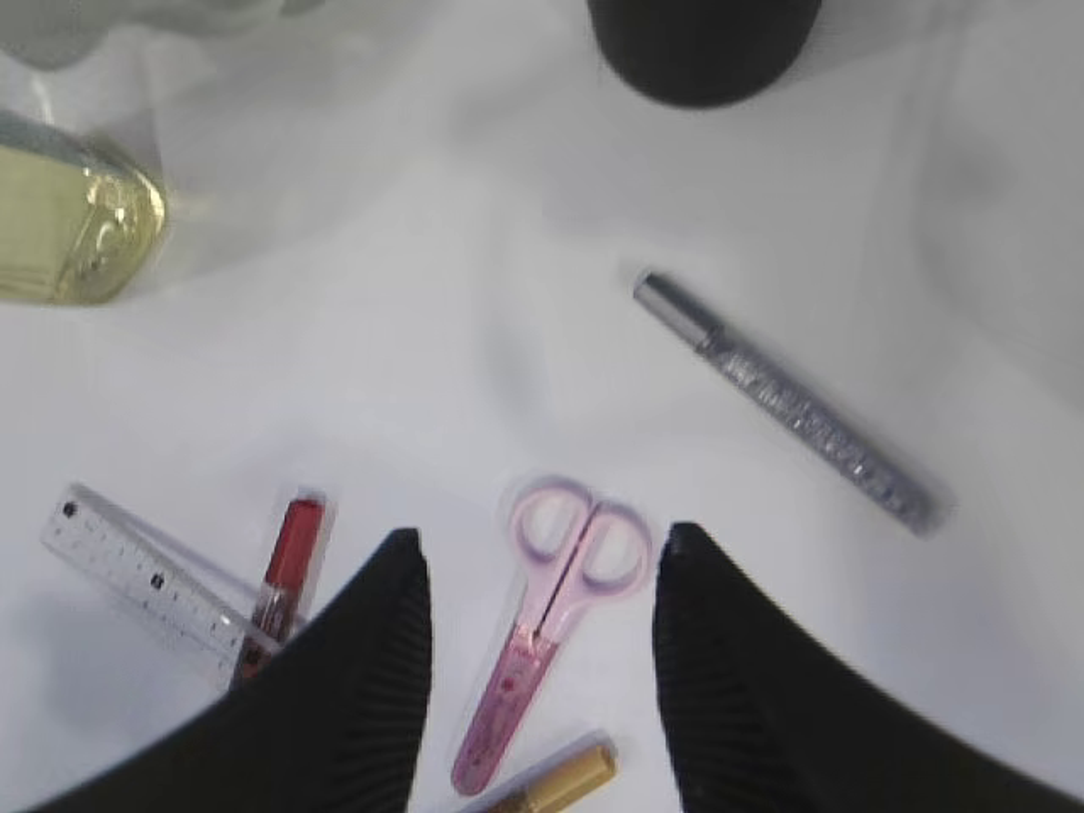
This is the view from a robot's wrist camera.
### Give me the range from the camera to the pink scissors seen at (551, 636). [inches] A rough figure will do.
Around 12 in

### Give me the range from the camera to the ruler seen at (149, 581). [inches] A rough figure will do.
Around 13 in

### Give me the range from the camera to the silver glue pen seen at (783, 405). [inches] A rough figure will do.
Around 11 in

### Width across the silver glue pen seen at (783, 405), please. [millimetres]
Around 16 mm

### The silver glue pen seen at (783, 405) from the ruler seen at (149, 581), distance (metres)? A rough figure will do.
Around 0.25 m

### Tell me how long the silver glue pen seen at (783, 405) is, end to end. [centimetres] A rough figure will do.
Around 13 cm

